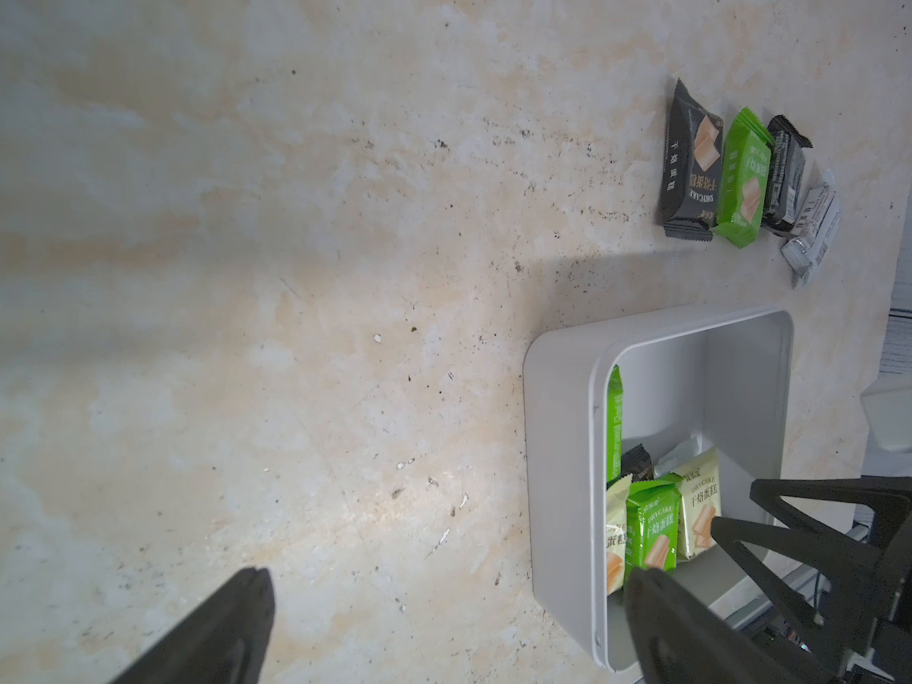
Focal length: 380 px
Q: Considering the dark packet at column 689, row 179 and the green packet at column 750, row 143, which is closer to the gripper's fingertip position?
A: the dark packet
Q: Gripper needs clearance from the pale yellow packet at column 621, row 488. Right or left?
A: left
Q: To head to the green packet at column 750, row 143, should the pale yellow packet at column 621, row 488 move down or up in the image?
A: up
